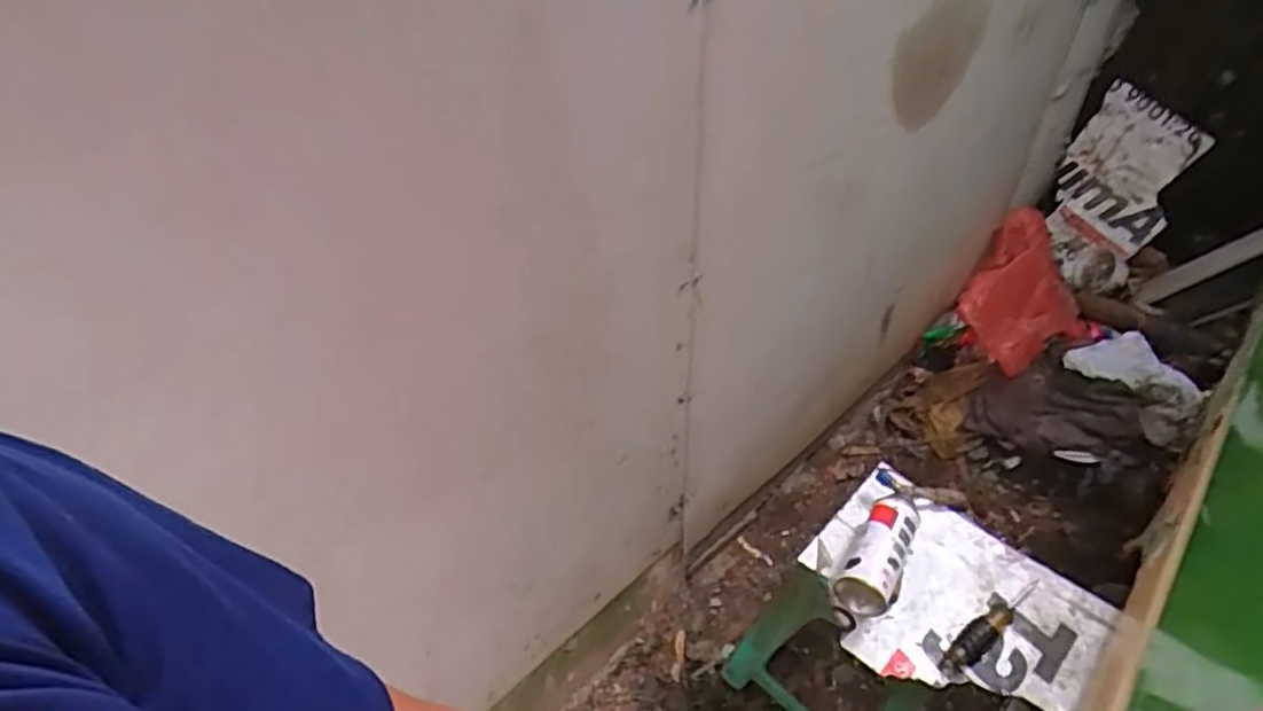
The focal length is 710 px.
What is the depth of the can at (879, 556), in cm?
97.0
